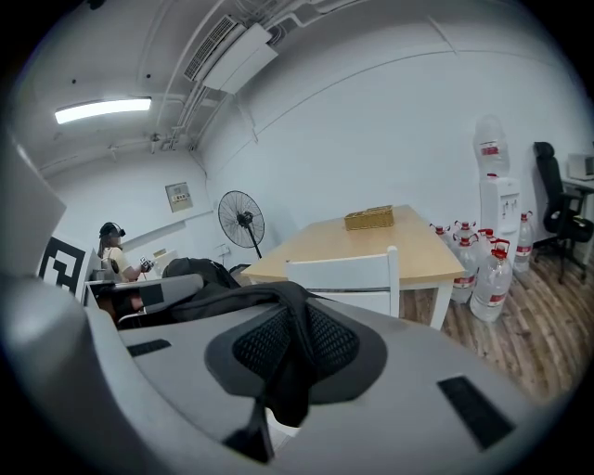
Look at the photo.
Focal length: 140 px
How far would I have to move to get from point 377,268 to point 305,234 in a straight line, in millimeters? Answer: 892 millimeters
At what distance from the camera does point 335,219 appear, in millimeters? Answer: 1456 millimeters
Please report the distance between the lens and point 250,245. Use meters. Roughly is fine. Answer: 2.07 meters
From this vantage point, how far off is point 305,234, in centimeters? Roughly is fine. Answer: 125 centimeters
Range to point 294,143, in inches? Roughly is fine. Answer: 62 inches
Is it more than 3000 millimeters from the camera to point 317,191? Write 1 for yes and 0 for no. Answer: 0
